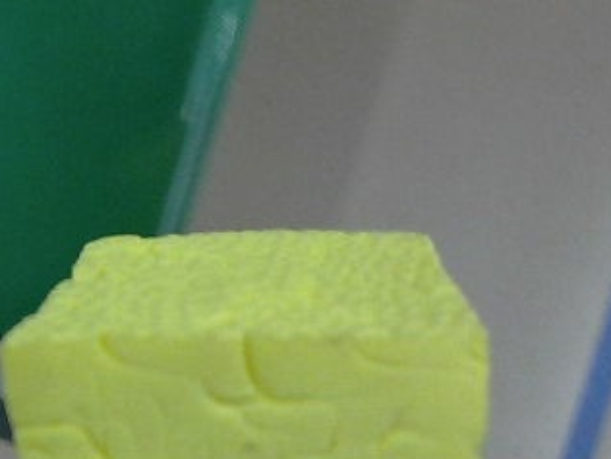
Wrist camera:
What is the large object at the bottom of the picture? It is a yellow block with a bumpy top and curved creases on its front.
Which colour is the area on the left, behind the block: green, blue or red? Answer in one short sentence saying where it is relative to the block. The green area is behind the block, on the left.
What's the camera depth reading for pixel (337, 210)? Roughly 10.8 inches.
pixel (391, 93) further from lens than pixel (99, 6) yes
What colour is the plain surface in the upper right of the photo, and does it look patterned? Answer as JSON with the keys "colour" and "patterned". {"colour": "grey", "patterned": false}
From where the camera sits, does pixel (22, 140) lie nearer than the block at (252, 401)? no
